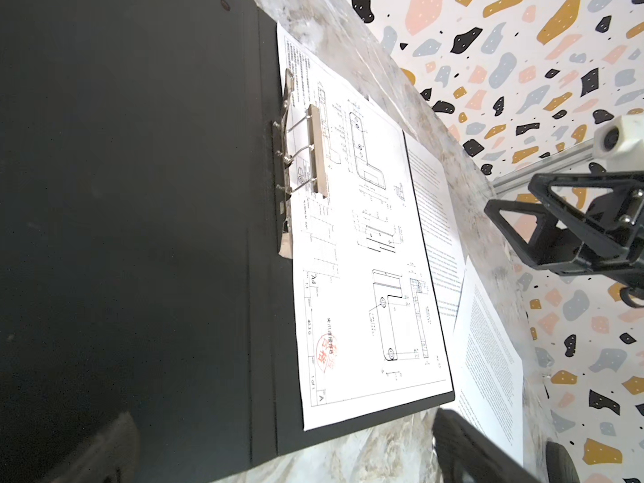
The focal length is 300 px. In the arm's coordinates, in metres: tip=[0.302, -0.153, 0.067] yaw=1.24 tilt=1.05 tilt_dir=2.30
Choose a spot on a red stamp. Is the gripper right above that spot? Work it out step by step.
Red stamp: at (325, 348)
Where the gripper would land: (204, 424)
Error right in the picture ≈ 0.084 m
Error up in the picture ≈ 0.036 m
Picture right, in the arm's axes = (cos(yaw), sin(yaw)) = (cos(1.24), sin(1.24)) = (0.325, 0.946)
Picture up, in the arm's axes = (-sin(yaw), cos(yaw)) = (-0.946, 0.325)
Move = error right · picture right + error up · picture up = 0.084 · (0.325, 0.946) + 0.036 · (-0.946, 0.325) = (-0.007, 0.091) m
New position = tip + move = (0.302, -0.153) + (-0.007, 0.091) = (0.295, -0.062) m
Length of the move = √((-0.007)² + 0.091²) = 0.091 m
Lined up (within 0.02 m)? 0.091 ≥ 0.02, so no
